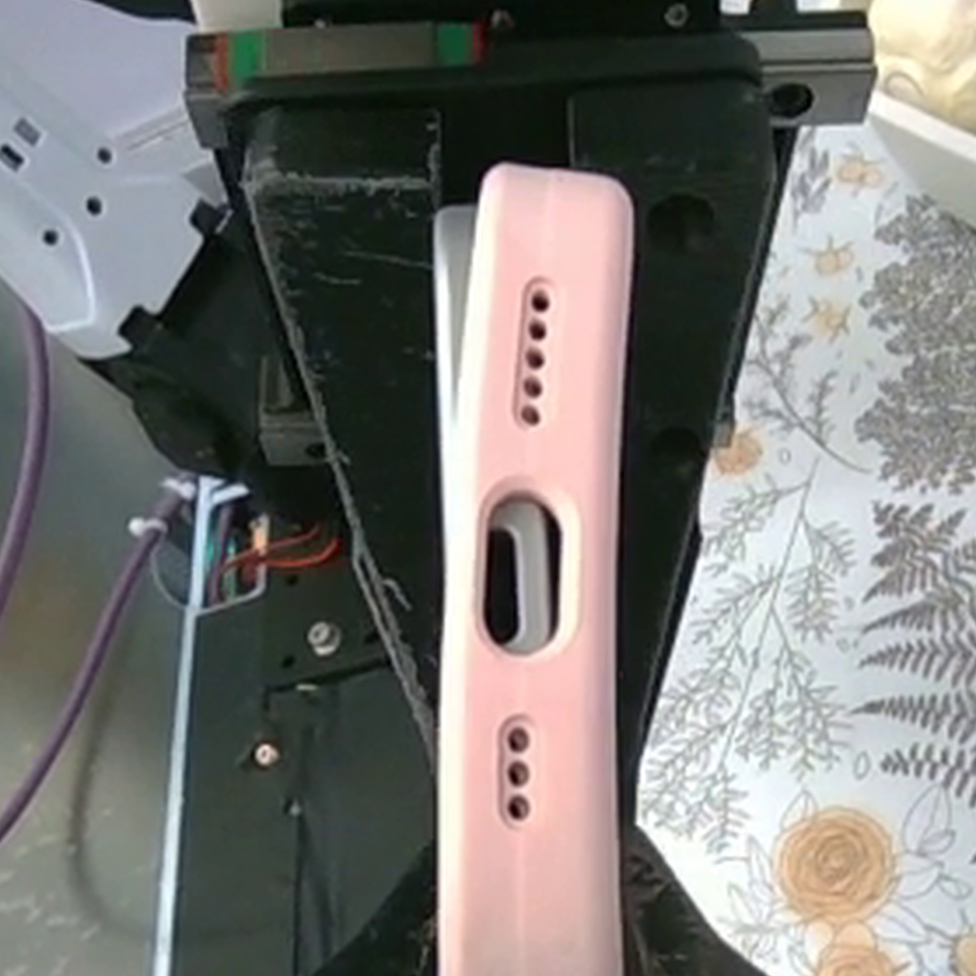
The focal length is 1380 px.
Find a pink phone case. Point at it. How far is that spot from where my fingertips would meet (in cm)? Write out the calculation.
Where the fingertips would meet: pixel (532, 865), depth ~ 14.9 cm
Pink phone case: pixel (529, 778), depth ~ 9.5 cm
Ahead = object depth - fingertip depth = 9.5 - 14.9 = -5.4 cm
Right of the fingertips ~ 0.0 cm
Down from the fingertips ~ -1.3 cm
Distance = sqrt(ahead**2 + right**2 + down**2) = sqrt((-5.4)**2 + 0.0**2 + (-1.3)**2) = 5.6 cm
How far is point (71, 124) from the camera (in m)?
0.451
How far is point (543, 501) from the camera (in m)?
0.099
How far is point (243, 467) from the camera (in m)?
0.542
